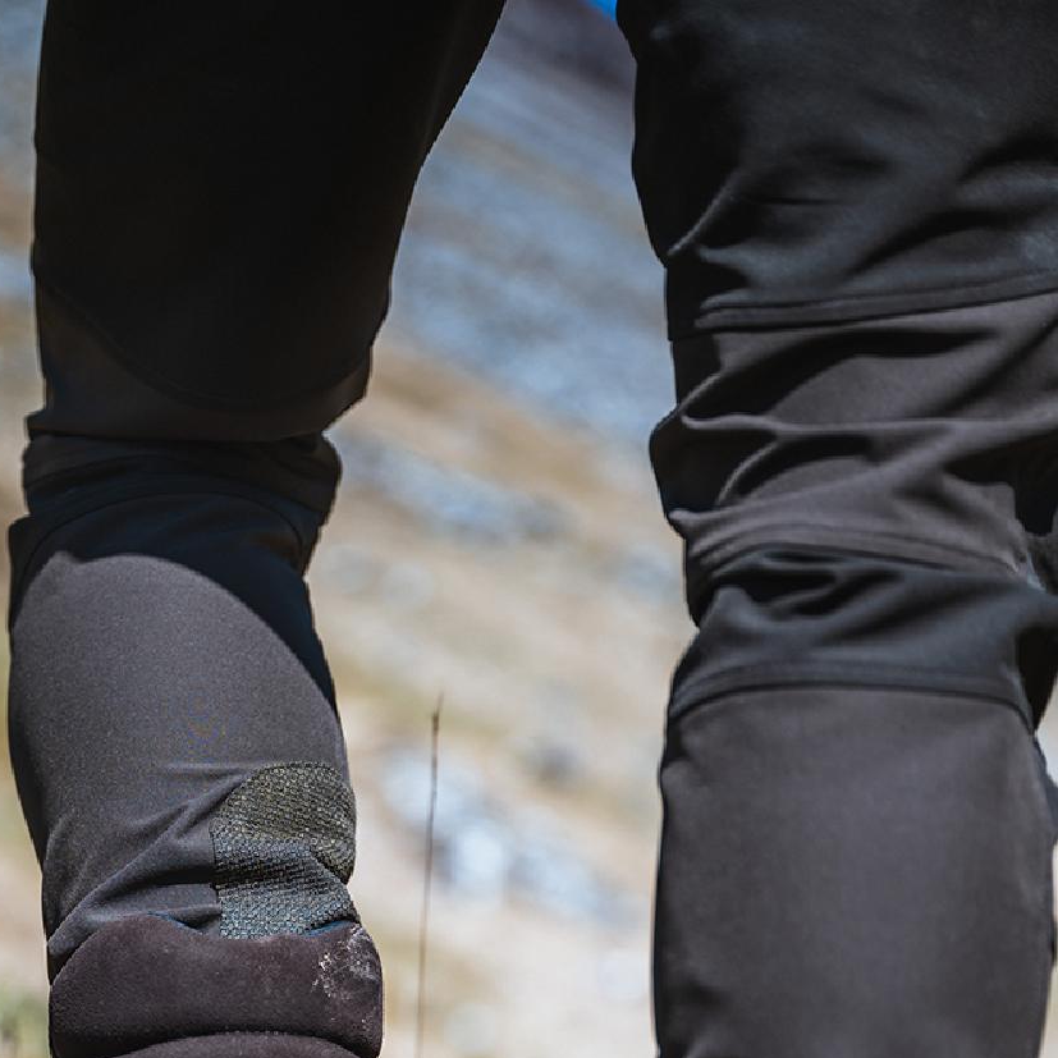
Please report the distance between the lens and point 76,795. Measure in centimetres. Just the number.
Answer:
96.5
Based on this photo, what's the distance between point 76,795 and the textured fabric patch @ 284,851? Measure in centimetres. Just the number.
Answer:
8.8
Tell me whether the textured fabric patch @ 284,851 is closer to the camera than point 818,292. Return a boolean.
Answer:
false
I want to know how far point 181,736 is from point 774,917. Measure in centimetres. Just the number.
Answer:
28.1
